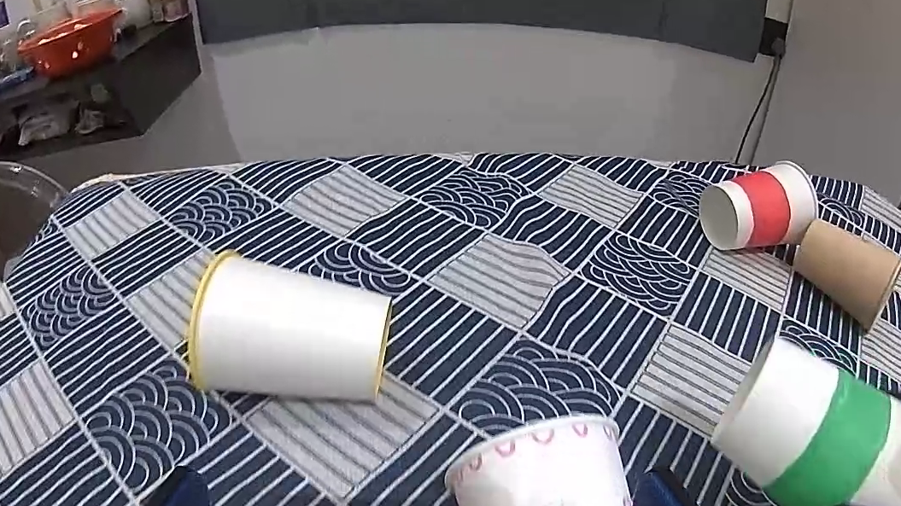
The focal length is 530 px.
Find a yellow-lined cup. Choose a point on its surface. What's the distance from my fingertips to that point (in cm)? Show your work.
Where the fingertips would meet: pixel (417, 464), depth: about 13.1 cm
Yellow-lined cup: pixel (266, 328), depth: about 23.5 cm
Forward = object depth - fingertip depth = 23.5 - 13.1 = 10.4 cm
Right of the fingertips: about -7.0 cm
Down from the fingertips: about -3.4 cm
Total distance = sqrt(forward^2 + right^2 + down^2) = sqrt(10.4^2 + (-7.0)^2 + (-3.4)^2) = 13.0 cm
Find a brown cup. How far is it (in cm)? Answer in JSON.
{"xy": [845, 264], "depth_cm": 30.3}
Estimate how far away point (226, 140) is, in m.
1.025
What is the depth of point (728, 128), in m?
0.995
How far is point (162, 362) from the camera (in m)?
0.291
